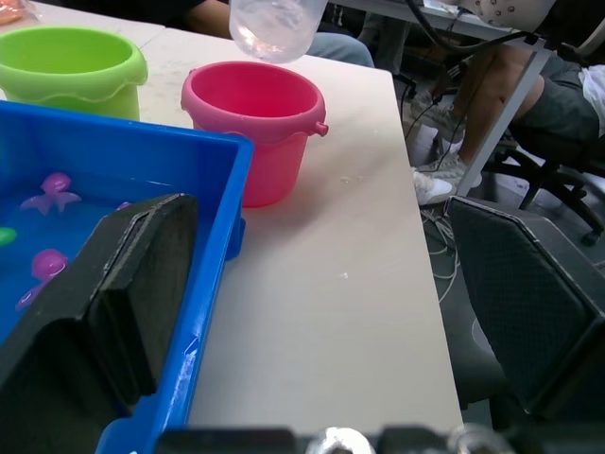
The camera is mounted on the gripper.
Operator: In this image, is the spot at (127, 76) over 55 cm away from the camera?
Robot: No
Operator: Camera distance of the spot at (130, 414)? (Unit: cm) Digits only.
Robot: 6.7
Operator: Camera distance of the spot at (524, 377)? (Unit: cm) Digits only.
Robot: 6.8
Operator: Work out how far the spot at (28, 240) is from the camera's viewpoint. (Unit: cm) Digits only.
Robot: 25.2
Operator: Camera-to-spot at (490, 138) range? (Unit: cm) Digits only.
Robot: 133.7
